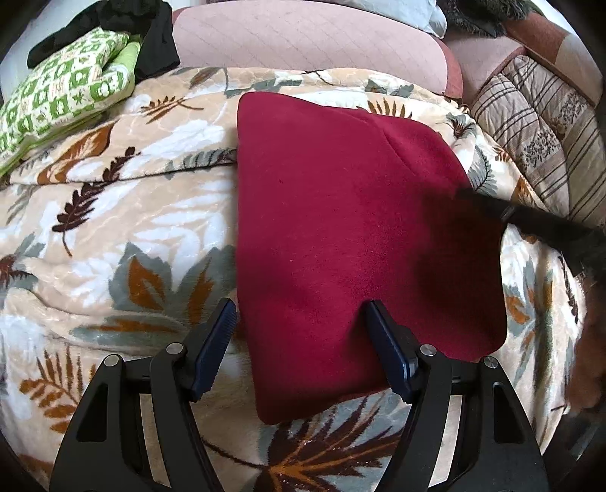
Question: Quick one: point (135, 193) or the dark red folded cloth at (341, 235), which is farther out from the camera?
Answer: point (135, 193)

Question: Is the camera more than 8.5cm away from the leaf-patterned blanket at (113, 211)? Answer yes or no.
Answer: yes

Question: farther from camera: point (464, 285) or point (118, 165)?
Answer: point (118, 165)

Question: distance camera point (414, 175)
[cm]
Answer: 15.7

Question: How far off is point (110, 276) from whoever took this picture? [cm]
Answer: 14.1

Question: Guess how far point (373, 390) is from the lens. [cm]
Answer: 10.2

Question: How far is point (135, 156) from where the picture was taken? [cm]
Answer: 20.7

